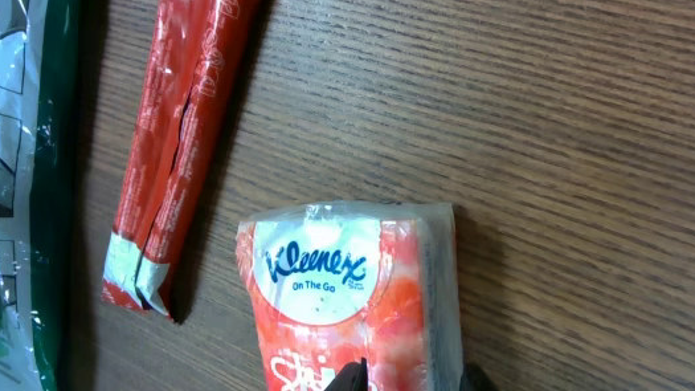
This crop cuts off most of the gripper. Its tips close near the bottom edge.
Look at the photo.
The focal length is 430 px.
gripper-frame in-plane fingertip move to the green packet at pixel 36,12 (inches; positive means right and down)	(-4.8, -3.0)
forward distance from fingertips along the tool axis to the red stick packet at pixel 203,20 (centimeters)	6.1
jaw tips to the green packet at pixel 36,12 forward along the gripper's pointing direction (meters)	0.081
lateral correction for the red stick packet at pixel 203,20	left
